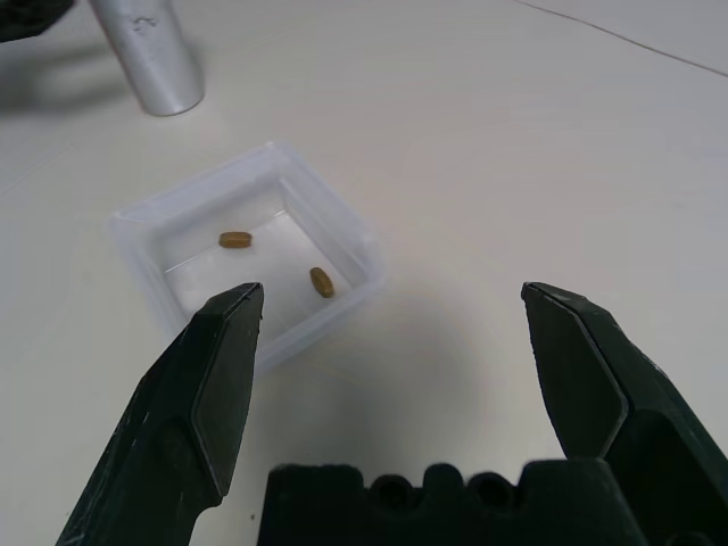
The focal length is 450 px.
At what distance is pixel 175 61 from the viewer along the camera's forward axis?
0.341 metres

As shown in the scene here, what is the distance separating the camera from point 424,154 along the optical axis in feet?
1.008

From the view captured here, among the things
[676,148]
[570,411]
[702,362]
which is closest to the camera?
[570,411]

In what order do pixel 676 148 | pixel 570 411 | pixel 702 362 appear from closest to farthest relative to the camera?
pixel 570 411
pixel 702 362
pixel 676 148

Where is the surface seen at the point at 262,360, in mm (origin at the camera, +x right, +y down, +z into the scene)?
(-44, 41, 209)

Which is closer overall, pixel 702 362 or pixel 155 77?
pixel 702 362

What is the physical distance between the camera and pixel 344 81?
37.8 centimetres

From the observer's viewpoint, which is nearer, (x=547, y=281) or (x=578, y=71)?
(x=547, y=281)

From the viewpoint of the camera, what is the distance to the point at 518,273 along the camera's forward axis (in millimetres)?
237

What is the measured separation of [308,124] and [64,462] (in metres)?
0.262

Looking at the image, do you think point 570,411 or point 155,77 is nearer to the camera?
point 570,411

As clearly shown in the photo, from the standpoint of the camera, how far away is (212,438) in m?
0.080

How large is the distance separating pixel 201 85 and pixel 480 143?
23.8 centimetres

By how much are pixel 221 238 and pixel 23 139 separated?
0.782 feet

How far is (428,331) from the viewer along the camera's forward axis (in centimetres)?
21.9

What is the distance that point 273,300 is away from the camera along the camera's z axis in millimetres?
239

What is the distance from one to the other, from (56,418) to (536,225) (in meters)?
0.265

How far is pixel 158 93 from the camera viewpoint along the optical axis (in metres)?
0.348

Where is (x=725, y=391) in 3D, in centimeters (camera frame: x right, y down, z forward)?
(15.7, 5.1, 18.9)

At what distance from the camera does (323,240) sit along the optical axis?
0.860 feet

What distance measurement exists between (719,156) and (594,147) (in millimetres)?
73

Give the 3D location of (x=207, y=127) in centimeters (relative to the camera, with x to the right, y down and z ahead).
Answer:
(-11.7, -11.4, 35.1)

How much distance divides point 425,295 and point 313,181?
98 millimetres
